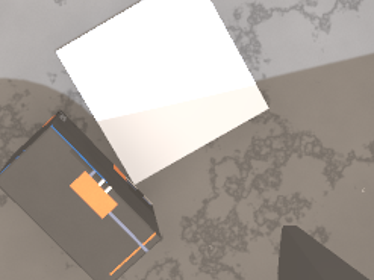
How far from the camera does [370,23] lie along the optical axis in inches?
12.11

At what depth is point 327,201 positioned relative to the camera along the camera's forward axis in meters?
0.32

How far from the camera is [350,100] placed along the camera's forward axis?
314 millimetres

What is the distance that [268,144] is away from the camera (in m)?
0.31

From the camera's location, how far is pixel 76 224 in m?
0.25

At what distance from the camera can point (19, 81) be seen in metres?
0.29

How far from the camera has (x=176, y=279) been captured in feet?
1.05

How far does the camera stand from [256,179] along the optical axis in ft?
1.03
